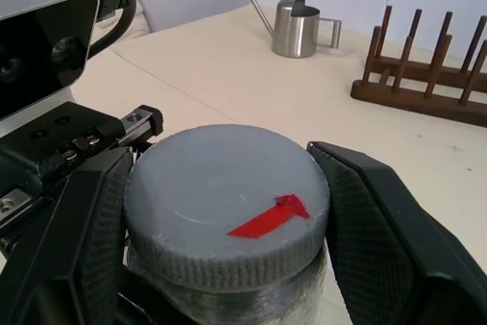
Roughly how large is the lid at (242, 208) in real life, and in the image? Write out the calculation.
Real size ≈ 4.4 cm
Endpoints: (125, 208), (327, 208)
Size in pixels = 327 - 125 = 202 px
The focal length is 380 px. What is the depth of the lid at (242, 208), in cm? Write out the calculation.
Depth = focal length * real size / size in pixels = 380 * 4.4 / 202 = 8.3 cm
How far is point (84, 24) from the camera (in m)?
0.124
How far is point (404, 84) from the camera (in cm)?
51.2
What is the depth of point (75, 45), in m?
0.128
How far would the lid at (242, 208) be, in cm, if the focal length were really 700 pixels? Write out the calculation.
Depth = focal length * real size / size in pixels = 700 * 4.4 / 202 = 15.2 cm
